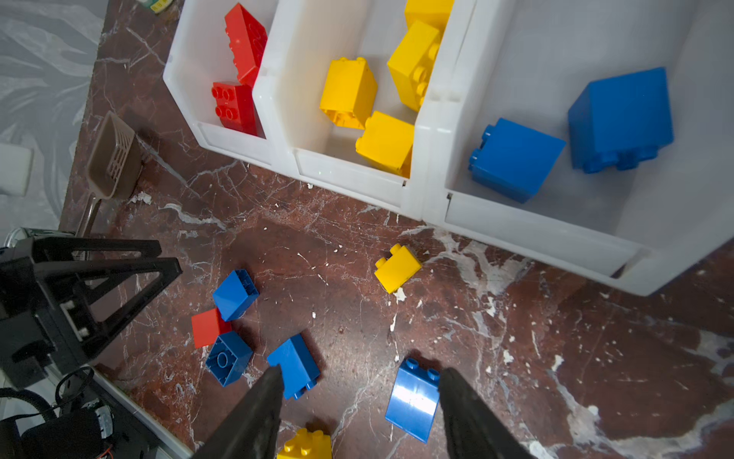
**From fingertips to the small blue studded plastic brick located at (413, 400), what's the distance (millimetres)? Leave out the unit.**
118

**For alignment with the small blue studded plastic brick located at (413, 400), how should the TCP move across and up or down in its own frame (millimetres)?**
42 right, 97 down

